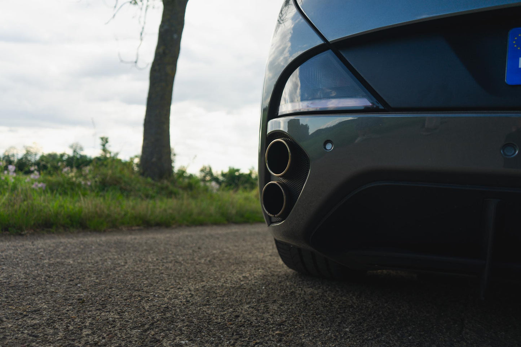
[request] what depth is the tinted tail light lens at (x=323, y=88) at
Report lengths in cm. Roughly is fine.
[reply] Its depth is about 116cm.
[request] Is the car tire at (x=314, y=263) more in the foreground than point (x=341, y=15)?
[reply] no
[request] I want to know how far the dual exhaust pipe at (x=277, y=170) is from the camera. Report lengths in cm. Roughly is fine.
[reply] Its depth is about 120cm.
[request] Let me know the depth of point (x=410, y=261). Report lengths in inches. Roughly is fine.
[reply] About 45in.
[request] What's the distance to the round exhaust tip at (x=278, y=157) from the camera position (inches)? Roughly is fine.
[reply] Its depth is about 48in.
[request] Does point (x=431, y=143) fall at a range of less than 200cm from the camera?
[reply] yes
